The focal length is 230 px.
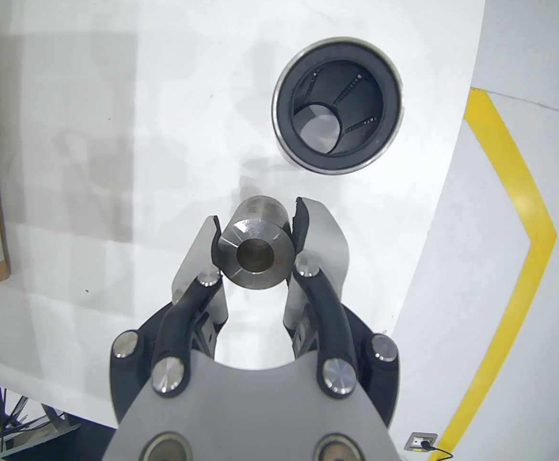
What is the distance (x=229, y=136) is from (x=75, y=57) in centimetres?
12.9

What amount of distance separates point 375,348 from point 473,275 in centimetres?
98.7

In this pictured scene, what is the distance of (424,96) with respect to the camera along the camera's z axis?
0.474 feet

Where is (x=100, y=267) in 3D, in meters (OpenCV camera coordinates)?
(-0.159, 0.033, 0.187)

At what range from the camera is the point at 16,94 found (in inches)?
5.73

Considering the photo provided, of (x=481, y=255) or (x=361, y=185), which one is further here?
(x=481, y=255)

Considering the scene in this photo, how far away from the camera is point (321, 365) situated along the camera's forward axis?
6.2 centimetres

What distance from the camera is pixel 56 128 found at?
15.4 cm

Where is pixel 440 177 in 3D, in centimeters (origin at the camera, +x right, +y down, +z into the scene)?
(11.1, -3.7, 15.9)

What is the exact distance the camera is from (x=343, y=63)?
83mm

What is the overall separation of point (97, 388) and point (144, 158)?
25.9cm

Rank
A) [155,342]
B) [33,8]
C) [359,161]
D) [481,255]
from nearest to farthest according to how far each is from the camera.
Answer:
[155,342] → [359,161] → [33,8] → [481,255]

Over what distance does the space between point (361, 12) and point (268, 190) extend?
0.13m

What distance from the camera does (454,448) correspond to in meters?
1.05

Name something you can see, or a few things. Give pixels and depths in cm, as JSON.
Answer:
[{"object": "smooth metal cylinder", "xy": [238, 272], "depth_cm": 10.5}, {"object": "black-lined round sleeve", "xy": [376, 119], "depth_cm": 9.2}]

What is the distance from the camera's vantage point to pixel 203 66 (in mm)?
141

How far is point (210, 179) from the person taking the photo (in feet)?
0.54

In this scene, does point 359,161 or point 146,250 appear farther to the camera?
point 146,250
